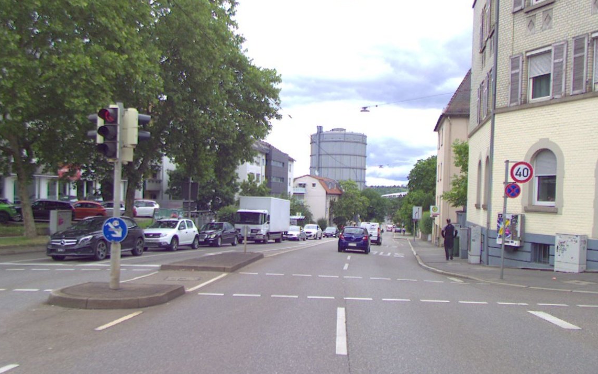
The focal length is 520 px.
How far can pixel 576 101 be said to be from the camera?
52.1ft

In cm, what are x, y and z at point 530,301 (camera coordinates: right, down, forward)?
(422, 203, 965)

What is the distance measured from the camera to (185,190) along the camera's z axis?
132 ft

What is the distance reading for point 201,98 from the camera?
93.3 feet

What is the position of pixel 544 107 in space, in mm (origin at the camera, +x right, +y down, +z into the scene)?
(7741, -2422, 16942)

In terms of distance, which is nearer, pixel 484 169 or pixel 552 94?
pixel 552 94

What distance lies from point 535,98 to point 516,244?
15.2 ft

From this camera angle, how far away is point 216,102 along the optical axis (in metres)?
30.7

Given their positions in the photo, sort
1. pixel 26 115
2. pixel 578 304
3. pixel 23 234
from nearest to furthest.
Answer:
pixel 578 304 < pixel 26 115 < pixel 23 234

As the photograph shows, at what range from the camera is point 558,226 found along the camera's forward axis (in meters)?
16.2

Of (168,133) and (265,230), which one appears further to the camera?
(265,230)

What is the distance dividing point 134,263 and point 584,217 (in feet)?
44.2

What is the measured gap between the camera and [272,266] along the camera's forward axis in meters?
15.9

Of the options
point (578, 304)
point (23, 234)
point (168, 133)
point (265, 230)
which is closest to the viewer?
point (578, 304)

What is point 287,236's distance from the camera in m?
47.4

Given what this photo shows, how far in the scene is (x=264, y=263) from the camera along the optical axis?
16.7 metres

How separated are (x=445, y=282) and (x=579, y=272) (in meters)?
4.43

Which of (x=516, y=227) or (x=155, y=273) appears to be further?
(x=516, y=227)

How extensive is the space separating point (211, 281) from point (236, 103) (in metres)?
23.6

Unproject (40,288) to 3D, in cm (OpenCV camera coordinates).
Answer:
(-501, 189, 976)

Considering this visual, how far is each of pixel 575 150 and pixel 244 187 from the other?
58.2 metres

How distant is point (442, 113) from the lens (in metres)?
42.3

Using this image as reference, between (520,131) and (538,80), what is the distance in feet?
5.51
